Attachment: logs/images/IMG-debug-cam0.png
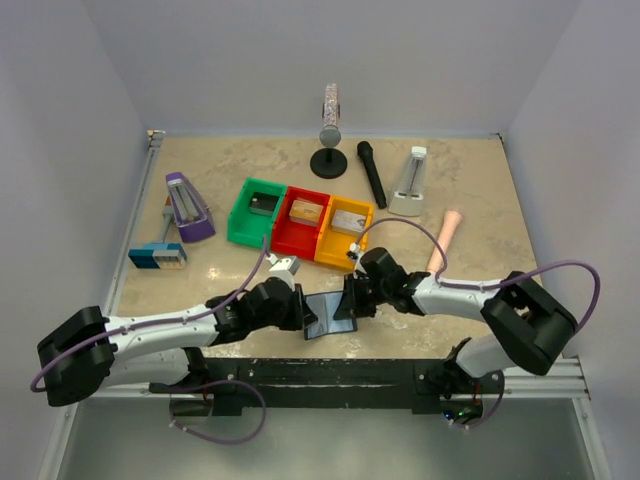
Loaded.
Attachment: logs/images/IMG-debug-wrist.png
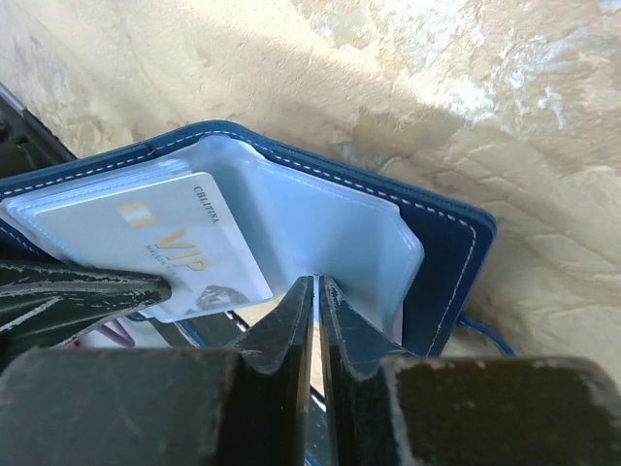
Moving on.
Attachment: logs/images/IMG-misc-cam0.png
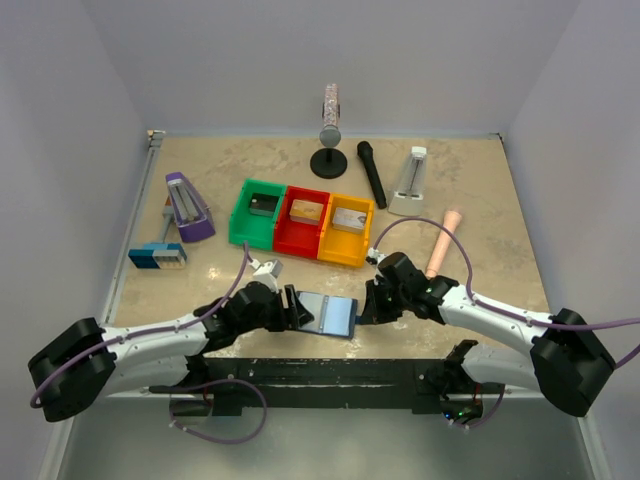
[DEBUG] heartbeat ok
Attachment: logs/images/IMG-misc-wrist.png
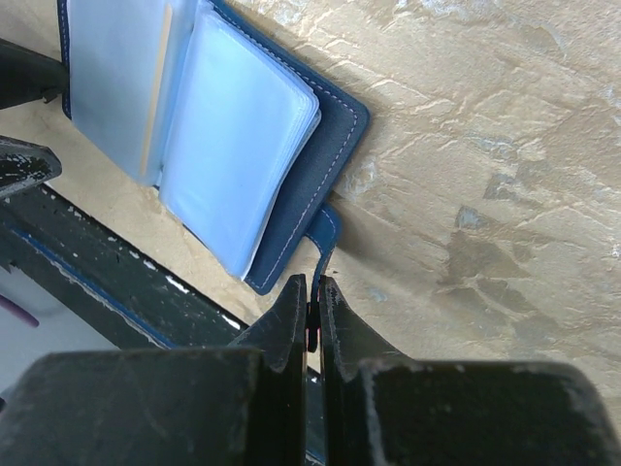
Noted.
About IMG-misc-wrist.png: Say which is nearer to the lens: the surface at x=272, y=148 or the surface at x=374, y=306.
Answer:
surface at x=272, y=148
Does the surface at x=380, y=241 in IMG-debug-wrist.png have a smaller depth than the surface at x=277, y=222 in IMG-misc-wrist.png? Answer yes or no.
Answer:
Yes.
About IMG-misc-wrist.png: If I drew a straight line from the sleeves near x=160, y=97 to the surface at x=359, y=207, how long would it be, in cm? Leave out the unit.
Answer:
9.7
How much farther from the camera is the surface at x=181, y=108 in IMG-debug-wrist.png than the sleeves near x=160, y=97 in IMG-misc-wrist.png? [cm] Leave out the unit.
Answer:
2.5
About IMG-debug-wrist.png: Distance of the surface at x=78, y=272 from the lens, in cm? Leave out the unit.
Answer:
13.0
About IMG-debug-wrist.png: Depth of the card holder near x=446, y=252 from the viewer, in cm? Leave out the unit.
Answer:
10.2
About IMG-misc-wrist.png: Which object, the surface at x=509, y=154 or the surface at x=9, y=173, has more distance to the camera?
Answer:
surface at x=9, y=173
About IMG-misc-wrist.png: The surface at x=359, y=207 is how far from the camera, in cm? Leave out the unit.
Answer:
15.3
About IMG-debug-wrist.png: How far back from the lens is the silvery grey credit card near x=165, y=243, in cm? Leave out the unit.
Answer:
13.0
